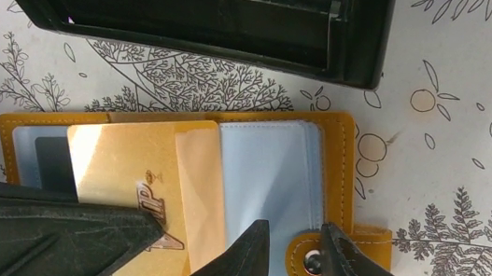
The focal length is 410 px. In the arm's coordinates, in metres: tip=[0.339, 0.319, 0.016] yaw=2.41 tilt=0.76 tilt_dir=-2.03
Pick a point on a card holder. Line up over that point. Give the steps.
Card holder: at (331, 125)
Going straight down, the gripper lands at: (296, 228)
Offset right in the image ≈ 0.012 m
Offset up in the image ≈ 0.039 m
Image right, in the arm's axes = (cos(yaw), sin(yaw)) = (cos(2.41), sin(2.41)) = (-0.744, 0.668)
Image up, in the arm's axes = (-sin(yaw), cos(yaw)) = (-0.668, -0.744)
Move = offset right × image right + offset up × image up = 0.012 × (-0.744, 0.668) + 0.039 × (-0.668, -0.744) = (-0.035, -0.021) m
Target = tip + move = (0.339, 0.319) + (-0.035, -0.021) = (0.304, 0.298) m
Distance to move = √((-0.035)² + (-0.021)²) = 0.041 m
Lined up before moving (within 0.02 m)? 0.041 ≥ 0.02, so no
